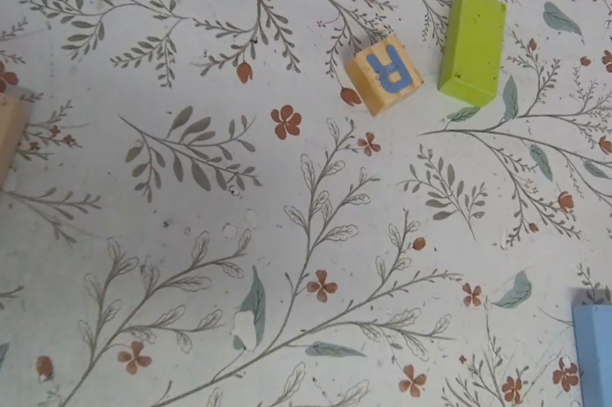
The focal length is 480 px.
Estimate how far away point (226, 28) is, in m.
0.246
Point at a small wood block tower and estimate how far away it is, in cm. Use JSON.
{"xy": [381, 71], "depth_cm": 25.2}
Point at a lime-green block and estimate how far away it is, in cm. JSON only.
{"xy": [472, 62], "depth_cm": 27.2}
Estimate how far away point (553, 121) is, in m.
0.301
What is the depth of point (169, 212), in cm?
21.8
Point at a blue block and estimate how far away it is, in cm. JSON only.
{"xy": [605, 323], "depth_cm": 26.1}
